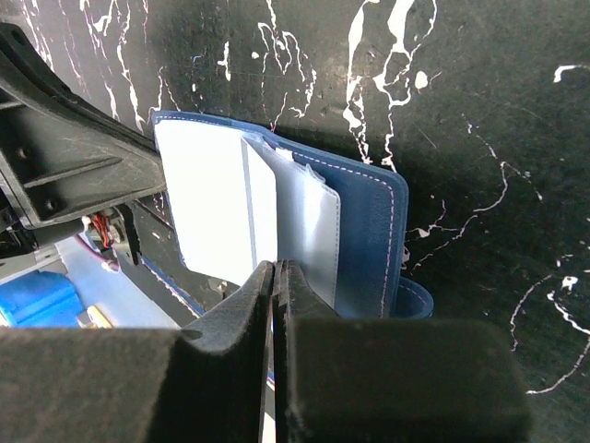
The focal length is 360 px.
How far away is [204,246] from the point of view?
0.216 metres

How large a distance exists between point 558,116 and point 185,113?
16.1cm

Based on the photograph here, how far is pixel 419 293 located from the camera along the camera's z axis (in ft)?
0.456

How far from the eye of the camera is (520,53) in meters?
0.090

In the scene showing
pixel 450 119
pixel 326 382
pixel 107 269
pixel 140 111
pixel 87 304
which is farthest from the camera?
pixel 87 304

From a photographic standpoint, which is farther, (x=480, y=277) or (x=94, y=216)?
(x=94, y=216)

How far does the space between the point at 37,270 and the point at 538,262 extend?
0.822 m

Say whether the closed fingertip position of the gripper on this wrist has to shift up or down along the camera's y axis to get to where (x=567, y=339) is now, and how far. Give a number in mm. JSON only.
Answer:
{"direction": "down", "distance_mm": 19}

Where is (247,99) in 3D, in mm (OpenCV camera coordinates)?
(-22, -56, 162)

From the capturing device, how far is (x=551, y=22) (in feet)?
0.275

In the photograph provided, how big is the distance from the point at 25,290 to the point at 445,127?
0.777 m

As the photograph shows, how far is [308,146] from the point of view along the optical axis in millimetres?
146

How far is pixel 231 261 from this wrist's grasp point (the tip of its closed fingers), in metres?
0.069

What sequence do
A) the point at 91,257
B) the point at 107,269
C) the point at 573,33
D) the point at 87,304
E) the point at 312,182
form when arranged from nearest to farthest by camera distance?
the point at 573,33 < the point at 312,182 < the point at 107,269 < the point at 91,257 < the point at 87,304

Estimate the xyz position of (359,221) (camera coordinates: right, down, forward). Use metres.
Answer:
(0.024, -0.002, 0.140)

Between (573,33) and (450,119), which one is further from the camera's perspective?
(450,119)

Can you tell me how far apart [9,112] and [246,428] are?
191 millimetres

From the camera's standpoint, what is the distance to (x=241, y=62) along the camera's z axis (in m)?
0.155

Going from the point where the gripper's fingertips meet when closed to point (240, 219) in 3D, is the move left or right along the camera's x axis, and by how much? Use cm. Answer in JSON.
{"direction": "left", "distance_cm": 2.1}

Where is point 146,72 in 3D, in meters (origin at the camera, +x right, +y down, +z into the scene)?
(-0.087, -0.089, 0.209)

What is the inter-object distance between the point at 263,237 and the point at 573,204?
0.117 m

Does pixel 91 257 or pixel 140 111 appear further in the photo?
pixel 91 257

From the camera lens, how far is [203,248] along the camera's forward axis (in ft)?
0.711

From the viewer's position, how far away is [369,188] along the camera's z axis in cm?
13.2

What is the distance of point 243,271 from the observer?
21.0cm

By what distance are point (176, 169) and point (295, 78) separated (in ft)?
0.301

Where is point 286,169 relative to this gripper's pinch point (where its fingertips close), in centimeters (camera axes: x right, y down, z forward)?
(0.4, -4.0, 0.2)
